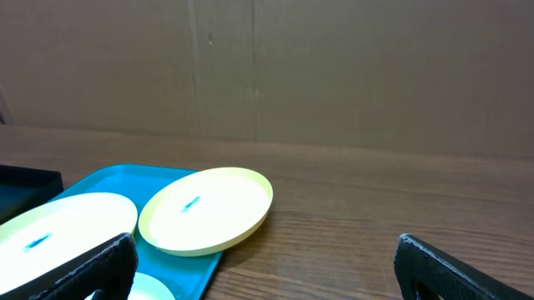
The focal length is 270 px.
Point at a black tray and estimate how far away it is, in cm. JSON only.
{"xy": [25, 180], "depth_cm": 47.4}
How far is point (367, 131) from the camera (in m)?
0.586
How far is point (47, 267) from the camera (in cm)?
31.4
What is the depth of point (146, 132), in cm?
73.2
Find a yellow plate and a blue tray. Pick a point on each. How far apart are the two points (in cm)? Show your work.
Yellow plate: pixel (206, 212), depth ≈ 39.6 cm
Blue tray: pixel (132, 180), depth ≈ 49.5 cm
Offset in the image plane ≈ 16.2 cm
Depth offset = 49.5 - 39.6 = 9.9 cm
Total distance = √(offset in the image plane² + depth offset²) = √(16.2² + 9.9²) = 19.0 cm
